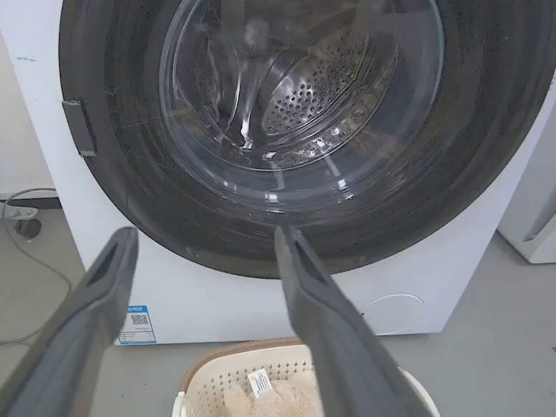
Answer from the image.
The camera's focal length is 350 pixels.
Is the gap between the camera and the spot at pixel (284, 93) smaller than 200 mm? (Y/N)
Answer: N
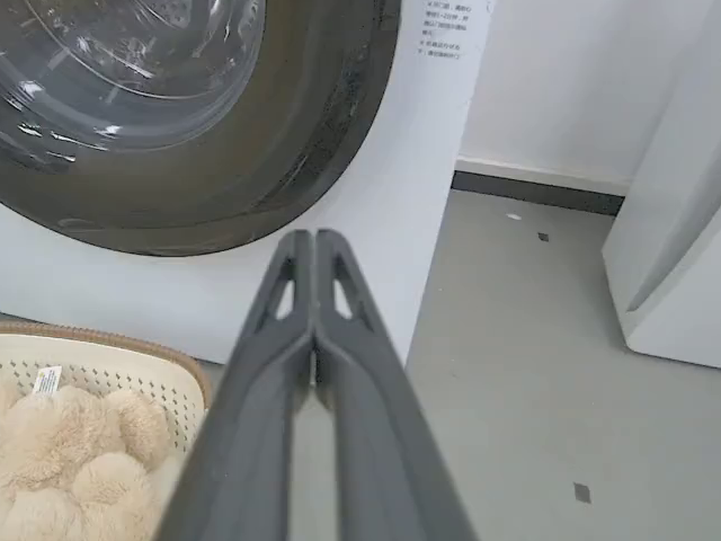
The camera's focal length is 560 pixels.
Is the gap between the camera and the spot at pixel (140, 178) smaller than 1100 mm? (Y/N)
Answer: Y
